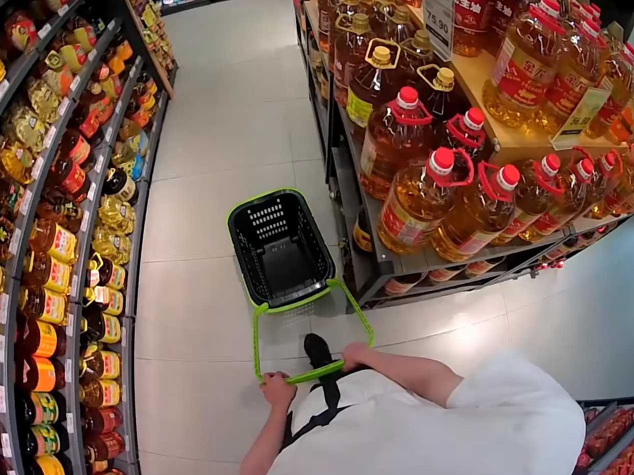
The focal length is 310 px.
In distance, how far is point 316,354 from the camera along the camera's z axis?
1.480 meters

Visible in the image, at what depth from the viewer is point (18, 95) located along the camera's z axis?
0.755m

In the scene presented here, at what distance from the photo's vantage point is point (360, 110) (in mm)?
839

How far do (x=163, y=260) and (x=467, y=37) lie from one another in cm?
189.0

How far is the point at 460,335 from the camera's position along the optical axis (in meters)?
1.644

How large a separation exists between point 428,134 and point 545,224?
490mm

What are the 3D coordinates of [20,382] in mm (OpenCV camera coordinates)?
(-1101, 627, 660)

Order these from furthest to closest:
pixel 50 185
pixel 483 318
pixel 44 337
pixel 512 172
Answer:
pixel 483 318 → pixel 50 185 → pixel 44 337 → pixel 512 172

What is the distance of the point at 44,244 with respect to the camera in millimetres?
943

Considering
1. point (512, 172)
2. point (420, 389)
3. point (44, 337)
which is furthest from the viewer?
point (44, 337)

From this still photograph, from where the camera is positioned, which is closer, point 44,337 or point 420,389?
point 420,389

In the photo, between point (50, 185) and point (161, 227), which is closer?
point (50, 185)

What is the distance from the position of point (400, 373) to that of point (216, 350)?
4.496ft

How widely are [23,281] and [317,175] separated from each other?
179.2cm

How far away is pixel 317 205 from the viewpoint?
71.15 inches

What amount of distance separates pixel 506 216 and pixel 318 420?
57.5 cm

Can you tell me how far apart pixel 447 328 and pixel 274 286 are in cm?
105.5

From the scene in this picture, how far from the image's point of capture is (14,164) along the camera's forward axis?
29.88 inches

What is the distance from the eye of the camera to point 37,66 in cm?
78.1

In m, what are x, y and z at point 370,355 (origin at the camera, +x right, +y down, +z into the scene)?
(0.135, 0.286, 0.701)

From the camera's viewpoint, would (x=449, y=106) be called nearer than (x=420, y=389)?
No

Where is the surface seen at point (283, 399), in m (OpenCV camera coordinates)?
(-0.068, 0.398, 0.672)

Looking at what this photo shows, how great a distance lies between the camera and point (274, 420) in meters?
0.591
